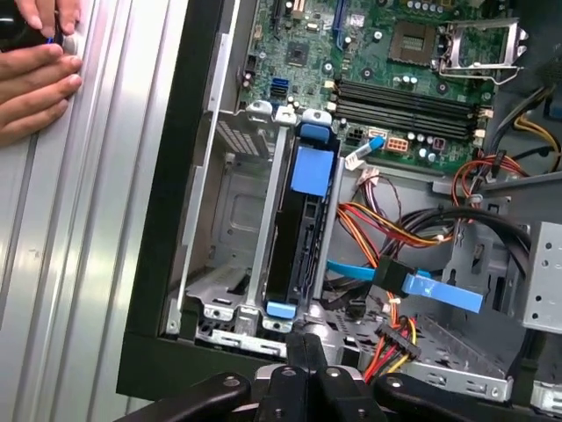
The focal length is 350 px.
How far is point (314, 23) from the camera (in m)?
0.34
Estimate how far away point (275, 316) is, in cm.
20.3
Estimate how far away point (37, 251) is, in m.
0.37
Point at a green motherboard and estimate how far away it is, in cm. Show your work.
Pixel: (328, 48)
Endpoints: (242, 86), (493, 86)
Span in pixels = 493 - 242 = 251 px
Actual span ≈ 24.5 cm
Depth = focal length * actual span / span in pixels = 350 * 24.5 / 251 = 34.2 cm
